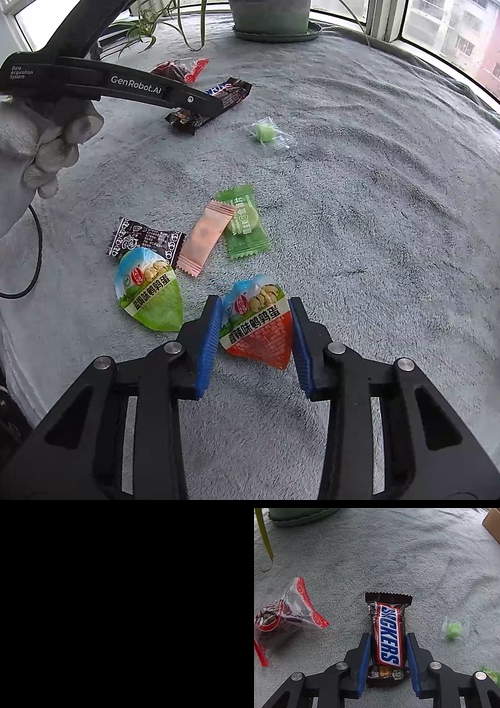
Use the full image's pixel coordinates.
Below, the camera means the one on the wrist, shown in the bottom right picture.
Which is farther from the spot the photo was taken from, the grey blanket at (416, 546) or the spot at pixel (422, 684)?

the grey blanket at (416, 546)

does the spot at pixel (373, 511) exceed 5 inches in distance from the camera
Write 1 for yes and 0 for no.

1

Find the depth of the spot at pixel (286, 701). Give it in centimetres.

~5.5 centimetres

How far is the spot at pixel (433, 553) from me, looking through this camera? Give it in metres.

~0.185 metres

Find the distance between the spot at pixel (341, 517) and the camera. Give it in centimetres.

~19.7 centimetres

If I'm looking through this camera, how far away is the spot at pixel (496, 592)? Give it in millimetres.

~171 millimetres

